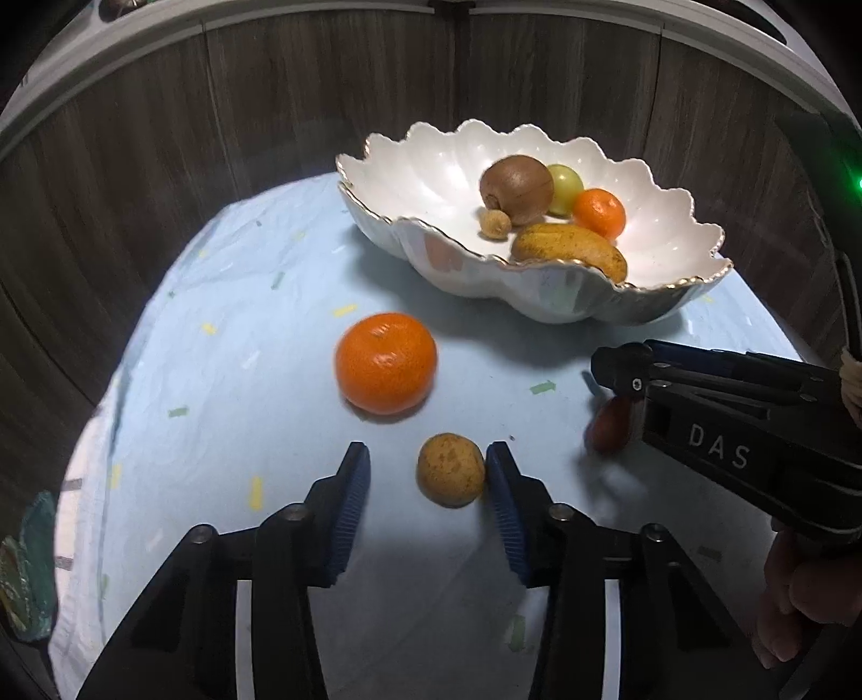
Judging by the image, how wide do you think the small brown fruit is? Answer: 0.025 meters
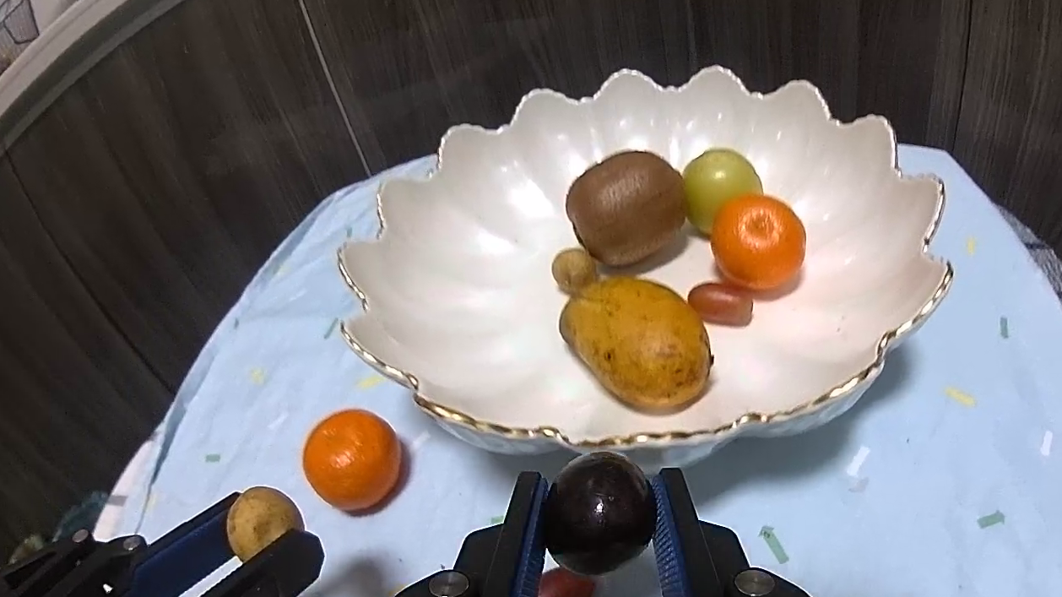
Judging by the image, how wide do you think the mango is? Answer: 0.046 meters
